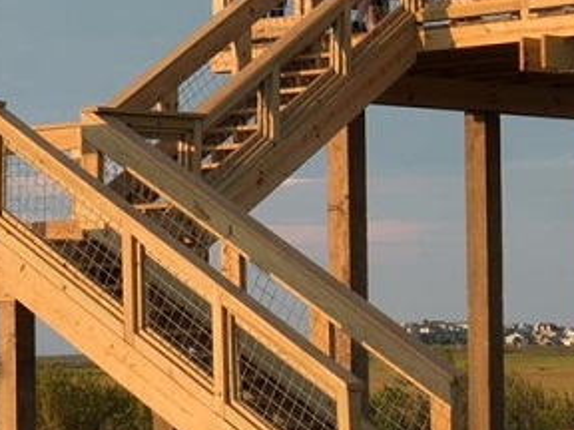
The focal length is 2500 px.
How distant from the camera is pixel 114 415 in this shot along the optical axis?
93.9 feet

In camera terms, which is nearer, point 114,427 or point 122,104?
point 122,104

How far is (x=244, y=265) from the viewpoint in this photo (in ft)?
75.8

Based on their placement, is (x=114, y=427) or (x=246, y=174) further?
(x=114, y=427)

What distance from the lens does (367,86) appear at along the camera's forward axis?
78.5 ft

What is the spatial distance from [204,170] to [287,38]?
4.98 ft

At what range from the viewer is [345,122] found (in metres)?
23.3

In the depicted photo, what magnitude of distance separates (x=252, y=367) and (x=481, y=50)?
20.1 feet

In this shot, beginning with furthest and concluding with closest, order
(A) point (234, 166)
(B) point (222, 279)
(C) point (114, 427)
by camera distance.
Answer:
(C) point (114, 427) → (A) point (234, 166) → (B) point (222, 279)

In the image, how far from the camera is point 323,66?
76.9 feet

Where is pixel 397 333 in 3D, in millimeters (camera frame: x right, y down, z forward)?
(846, 908, 19148)

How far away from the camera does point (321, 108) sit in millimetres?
23028

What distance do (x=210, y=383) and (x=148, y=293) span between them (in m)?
1.17

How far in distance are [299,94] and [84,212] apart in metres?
2.86

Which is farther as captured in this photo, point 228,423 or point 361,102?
point 361,102

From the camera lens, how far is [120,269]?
69.0ft

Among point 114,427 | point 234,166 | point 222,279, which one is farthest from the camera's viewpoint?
point 114,427

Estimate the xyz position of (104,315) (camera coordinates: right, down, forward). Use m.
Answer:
(-1.45, 0.80, 19.98)

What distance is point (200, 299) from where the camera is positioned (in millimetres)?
20192

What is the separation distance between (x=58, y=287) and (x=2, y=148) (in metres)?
1.41

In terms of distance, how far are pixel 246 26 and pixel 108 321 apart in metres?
4.28

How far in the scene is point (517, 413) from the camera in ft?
104

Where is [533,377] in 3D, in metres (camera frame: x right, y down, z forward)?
(6.21, 4.10, 63.03)
